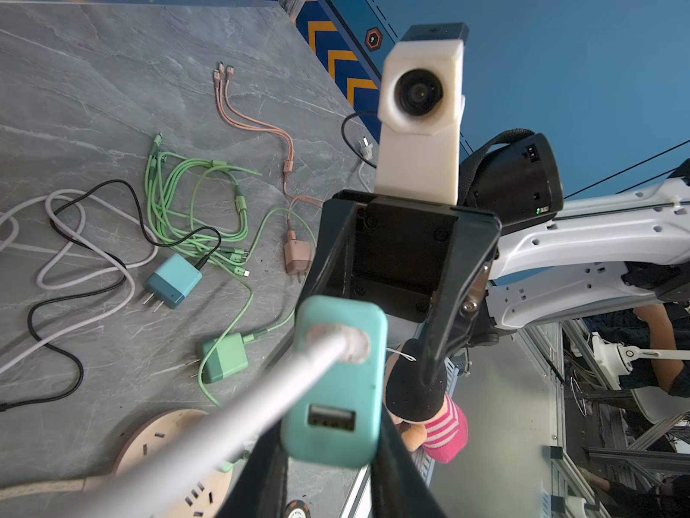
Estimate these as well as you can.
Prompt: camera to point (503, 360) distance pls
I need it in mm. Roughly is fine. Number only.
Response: 783

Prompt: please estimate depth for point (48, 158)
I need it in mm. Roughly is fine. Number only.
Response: 292

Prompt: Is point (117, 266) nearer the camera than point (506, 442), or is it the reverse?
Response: point (117, 266)

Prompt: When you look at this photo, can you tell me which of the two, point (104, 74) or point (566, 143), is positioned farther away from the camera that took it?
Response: point (566, 143)

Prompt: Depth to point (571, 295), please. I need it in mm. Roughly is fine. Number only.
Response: 404

